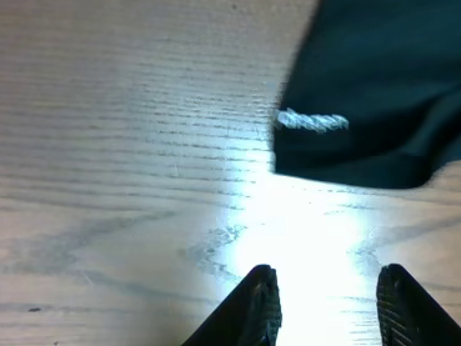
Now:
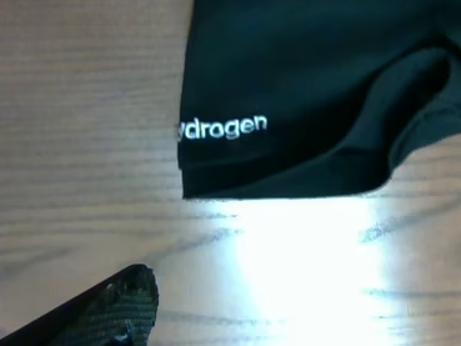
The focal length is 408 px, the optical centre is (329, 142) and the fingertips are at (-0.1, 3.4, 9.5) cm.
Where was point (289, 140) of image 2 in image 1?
[361, 139]
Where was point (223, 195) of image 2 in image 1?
[302, 175]
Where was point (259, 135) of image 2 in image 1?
[341, 133]
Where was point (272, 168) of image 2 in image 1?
[345, 158]
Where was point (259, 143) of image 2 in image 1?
[339, 138]
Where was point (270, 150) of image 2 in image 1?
[345, 144]
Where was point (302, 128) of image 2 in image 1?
[372, 131]
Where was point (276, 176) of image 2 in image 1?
[346, 165]
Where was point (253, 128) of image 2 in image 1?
[337, 127]
